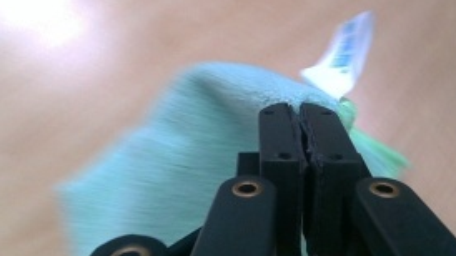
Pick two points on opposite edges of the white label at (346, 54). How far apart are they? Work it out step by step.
Physical size ≈ 3.0 cm
Edge pixels: (332, 41), (362, 68)
Size in the image = √((362 − 332)² + (68 − 41)²) = 40 px
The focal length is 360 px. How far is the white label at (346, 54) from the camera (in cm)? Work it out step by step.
Depth = focal length × physical size ÷ size in the image = 360 × 3.0 ÷ 40 = 27.0 cm
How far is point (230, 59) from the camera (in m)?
0.25
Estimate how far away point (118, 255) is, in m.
0.06
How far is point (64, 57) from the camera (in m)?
0.25
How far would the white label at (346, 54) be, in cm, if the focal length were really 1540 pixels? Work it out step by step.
Depth = focal length × physical size ÷ size in the image = 1540 × 3.0 ÷ 40 = 115.5 cm
